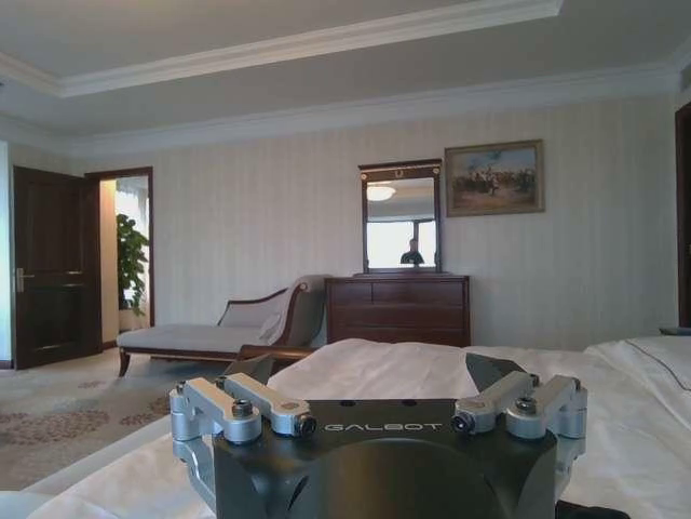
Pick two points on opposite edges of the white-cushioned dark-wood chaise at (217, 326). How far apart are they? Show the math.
Actual span ≈ 183.0 cm
Edge pixels: (118, 343), (323, 308)
Span in pixels = √((323 − 118)² + (343 − 308)²) = 208 px
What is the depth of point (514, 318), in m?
3.520
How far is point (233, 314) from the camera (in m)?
4.091
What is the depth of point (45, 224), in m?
4.215
